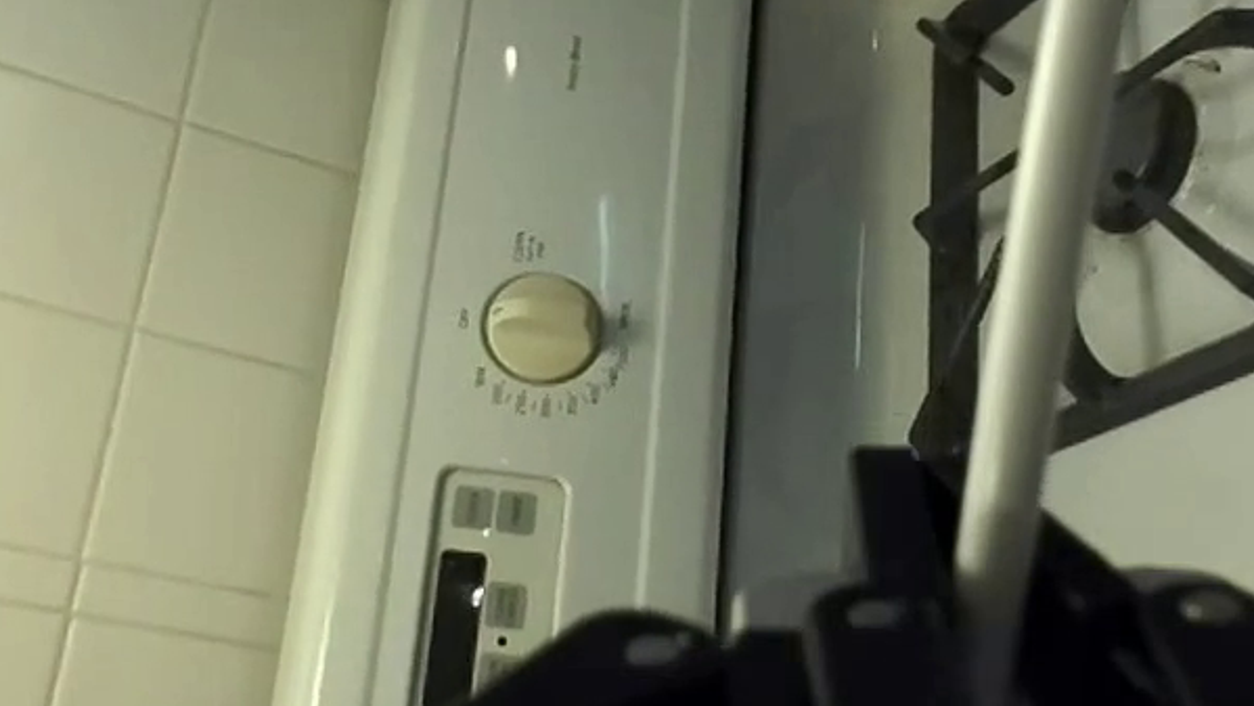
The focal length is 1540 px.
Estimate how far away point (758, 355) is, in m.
0.777
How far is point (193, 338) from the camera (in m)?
0.700
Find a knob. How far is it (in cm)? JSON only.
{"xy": [543, 319], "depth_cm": 67.1}
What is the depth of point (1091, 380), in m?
0.629
